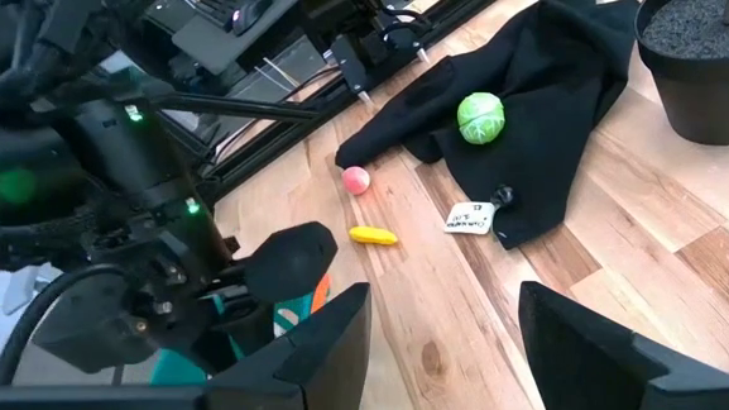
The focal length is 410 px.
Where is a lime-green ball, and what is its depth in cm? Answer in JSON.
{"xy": [481, 113], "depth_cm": 42.0}
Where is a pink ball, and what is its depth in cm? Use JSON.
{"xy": [355, 175], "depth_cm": 49.5}
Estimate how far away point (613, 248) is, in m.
0.318
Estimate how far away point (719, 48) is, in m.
0.271
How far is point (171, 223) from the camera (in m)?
0.236
